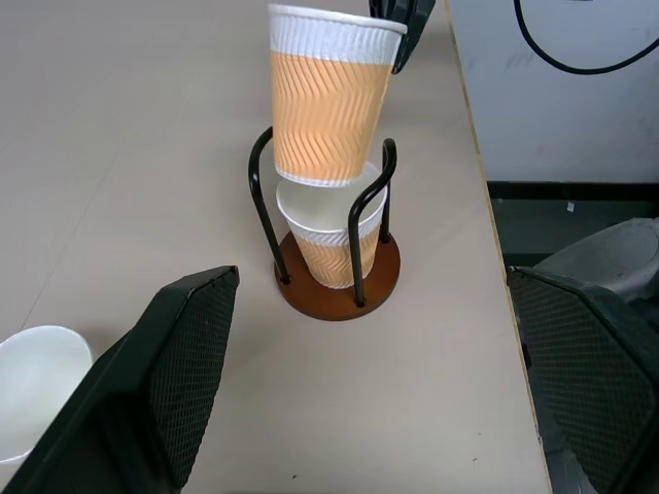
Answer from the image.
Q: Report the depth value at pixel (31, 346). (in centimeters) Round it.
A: 24 cm
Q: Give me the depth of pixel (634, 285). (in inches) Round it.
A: 17 in
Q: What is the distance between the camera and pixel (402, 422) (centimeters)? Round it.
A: 27 cm
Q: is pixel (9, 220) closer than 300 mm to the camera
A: nope
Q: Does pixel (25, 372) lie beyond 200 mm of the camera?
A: yep
